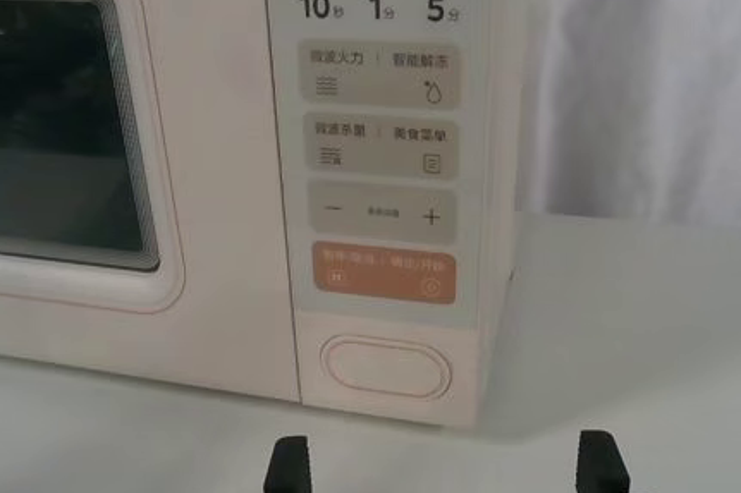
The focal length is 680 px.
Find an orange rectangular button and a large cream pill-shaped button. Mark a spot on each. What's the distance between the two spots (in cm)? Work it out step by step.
Orange rectangular button: at (346, 268), depth: about 27.3 cm
Large cream pill-shaped button: at (365, 363), depth: about 29.2 cm
Difference in the image plane: about 4.2 cm
Depth difference = 29.2 - 27.3 = 1.9 cm
Straight-line distance = sqrt(difference in the image plane^2 + depth difference^2) = sqrt(4.2^2 + 1.9^2) = 4.6 cm
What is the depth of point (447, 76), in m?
0.231
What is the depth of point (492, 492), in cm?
28.3
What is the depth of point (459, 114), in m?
0.236
